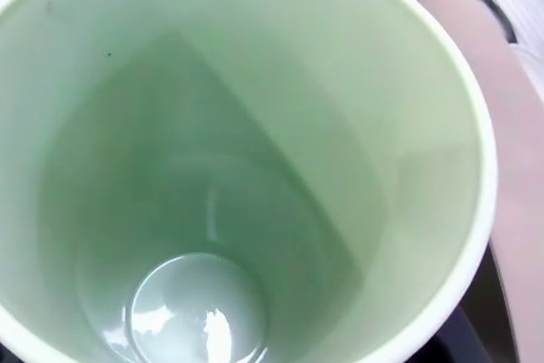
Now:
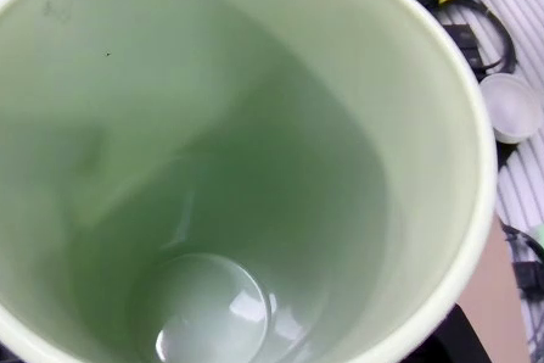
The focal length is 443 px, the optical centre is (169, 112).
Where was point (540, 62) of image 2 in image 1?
[540, 55]
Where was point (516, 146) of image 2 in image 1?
hidden
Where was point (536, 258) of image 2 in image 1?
out of view
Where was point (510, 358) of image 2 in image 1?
out of view
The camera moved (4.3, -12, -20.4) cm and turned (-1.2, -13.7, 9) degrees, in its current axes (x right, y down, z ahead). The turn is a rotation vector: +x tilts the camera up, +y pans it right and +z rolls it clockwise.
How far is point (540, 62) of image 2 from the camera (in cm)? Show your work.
In image 1: (540, 55)
Lens distortion: too large to triangulate
Estimated depth ~ 59.0 cm
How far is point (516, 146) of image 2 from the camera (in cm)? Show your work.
In image 1: hidden, so can't triangulate
Estimated depth ~ 52.2 cm
